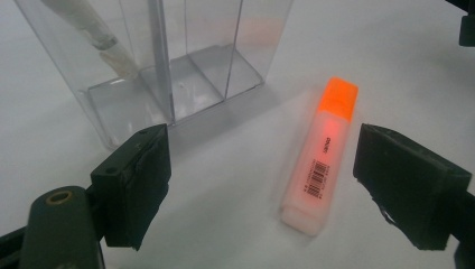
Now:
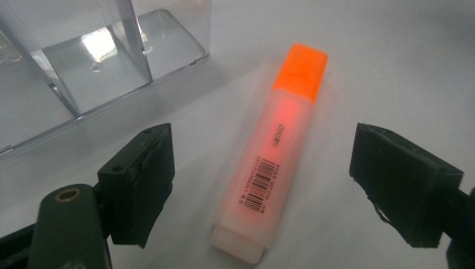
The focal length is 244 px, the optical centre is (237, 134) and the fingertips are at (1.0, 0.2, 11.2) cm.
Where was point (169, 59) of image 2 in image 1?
[236, 84]
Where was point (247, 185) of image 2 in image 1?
[308, 178]
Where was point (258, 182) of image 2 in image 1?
[315, 177]
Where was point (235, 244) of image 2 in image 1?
[301, 220]
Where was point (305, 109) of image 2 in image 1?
[343, 126]
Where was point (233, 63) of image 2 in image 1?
[283, 88]
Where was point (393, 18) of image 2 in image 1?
[405, 59]
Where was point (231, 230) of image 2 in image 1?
[299, 209]
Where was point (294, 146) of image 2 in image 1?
[338, 153]
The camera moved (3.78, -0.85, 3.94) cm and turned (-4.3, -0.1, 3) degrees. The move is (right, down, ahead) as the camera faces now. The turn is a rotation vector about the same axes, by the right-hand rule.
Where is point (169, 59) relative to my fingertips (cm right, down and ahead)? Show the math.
Same point in image 1: (236, 84)
Lens distortion: small
Without the rotation = (236, 84) rotated by (4.3, 0.1, -3) degrees = (233, 65)
Disparity in x = 233 - 169 = 64 px
Pixels from centre = 233 - 237 = -4 px
Depth = (focal length · move right - pixels from centre · move ahead) / disparity = (244 · 3.78 - (-4) · 3.94) / 64 = (922.32 - (-15.76)) / 64 = 938.08 / 64 = 14.7 cm
Right of the camera = (x - centre x) · depth / focal length = (169 - 237) · 14.7 / 244 = -4.1 cm
Down from the camera = (y - centre y) · depth / focal length = (59 - 134) · 14.7 / 244 = -4.5 cm
From the fingertips = (right, down, depth) - fingertips = (-4.1, -4.5, 14.7) - (1.0, 0.2, 11.2) = (-5.1, -4.7, 3.5) cm
If I closed now, would that point be between the fingertips? no
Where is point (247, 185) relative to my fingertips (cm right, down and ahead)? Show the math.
Same point in image 1: (308, 178)
Lens distortion: small
Without the rotation = (308, 178) rotated by (4.3, 0.1, -3) degrees = (309, 156)
Disparity in x = 309 - 247 = 62 px
Pixels from centre = 309 - 237 = 72 px
Depth = (focal length · move right - pixels from centre · move ahead) / disparity = (244 · 3.78 - 72 · 3.94) / 62 = (922.32 - 283.68) / 62 = 638.64 / 62 = 10.3 cm
Right of the camera = (x - centre x) · depth / focal length = (247 - 237) · 10.3 / 244 = 0.4 cm
Down from the camera = (y - centre y) · depth / focal length = (185 - 134) · 10.3 / 244 = 2.2 cm
From the fingertips = (right, down, depth) - fingertips = (0.4, 2.2, 10.3) - (1.0, 0.2, 11.2) = (-0.6, 2.0, -0.9) cm
If I closed now, would that point be between the fingertips? maybe
